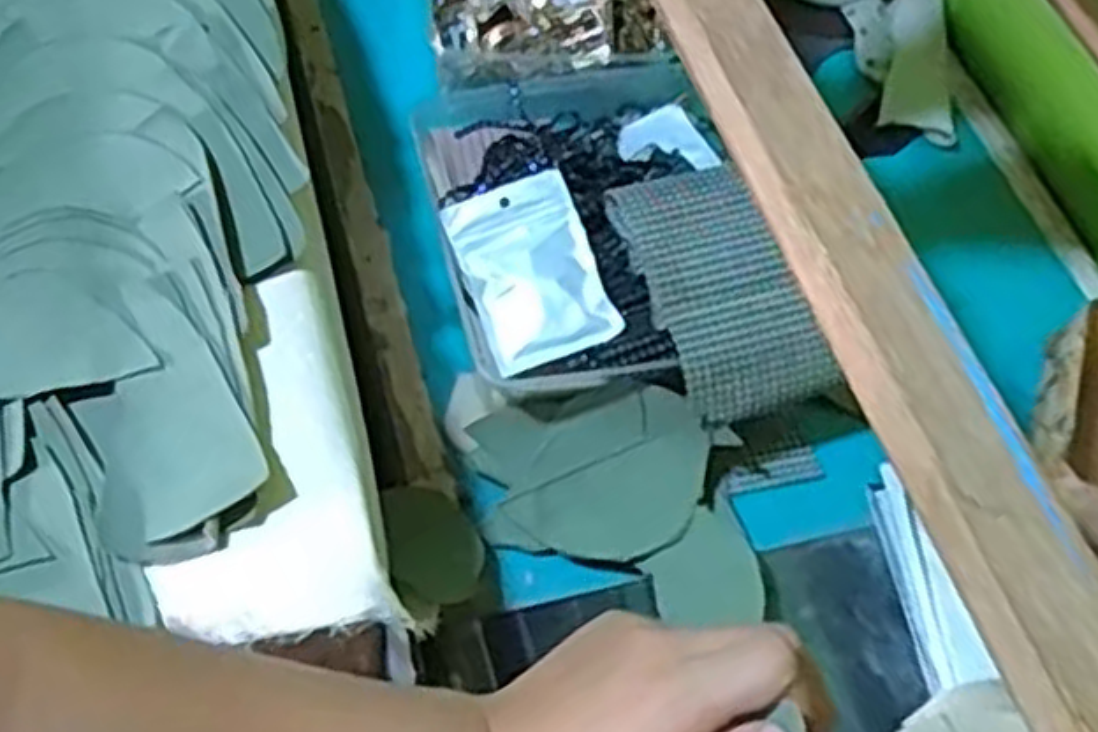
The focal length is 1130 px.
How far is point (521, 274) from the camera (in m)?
0.59
